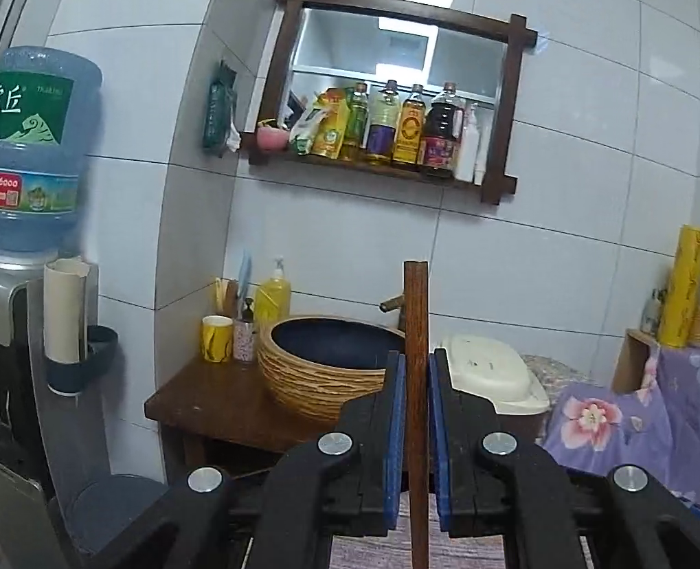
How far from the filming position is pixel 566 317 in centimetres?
116.4

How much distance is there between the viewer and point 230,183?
112.3 centimetres

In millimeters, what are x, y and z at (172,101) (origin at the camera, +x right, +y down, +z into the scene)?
(-371, -356, 742)

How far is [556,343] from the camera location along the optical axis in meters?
1.180

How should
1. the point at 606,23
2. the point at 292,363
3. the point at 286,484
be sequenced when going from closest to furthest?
the point at 286,484 < the point at 292,363 < the point at 606,23

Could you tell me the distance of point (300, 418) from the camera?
857mm

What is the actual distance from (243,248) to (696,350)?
1.312 meters

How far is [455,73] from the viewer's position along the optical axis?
1071 mm

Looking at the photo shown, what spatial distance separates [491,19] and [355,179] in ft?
2.023

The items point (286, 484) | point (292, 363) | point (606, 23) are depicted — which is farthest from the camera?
point (606, 23)

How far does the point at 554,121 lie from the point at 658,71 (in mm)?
484

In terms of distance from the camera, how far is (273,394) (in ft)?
2.849

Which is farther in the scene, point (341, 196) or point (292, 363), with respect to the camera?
point (341, 196)

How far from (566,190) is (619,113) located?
0.332 m

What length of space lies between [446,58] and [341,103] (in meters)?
0.349

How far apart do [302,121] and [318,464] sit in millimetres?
1081

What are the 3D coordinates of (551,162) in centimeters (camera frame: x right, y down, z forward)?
(57.8, -35.3, 108.6)

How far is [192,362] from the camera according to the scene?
1.027 metres

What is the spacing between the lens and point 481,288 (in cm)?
116.7

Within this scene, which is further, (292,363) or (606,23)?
(606,23)

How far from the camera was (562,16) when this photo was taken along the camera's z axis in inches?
39.09

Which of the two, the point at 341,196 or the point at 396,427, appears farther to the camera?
the point at 341,196

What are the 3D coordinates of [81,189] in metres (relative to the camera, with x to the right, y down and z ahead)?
(-0.605, -0.192, 0.779)
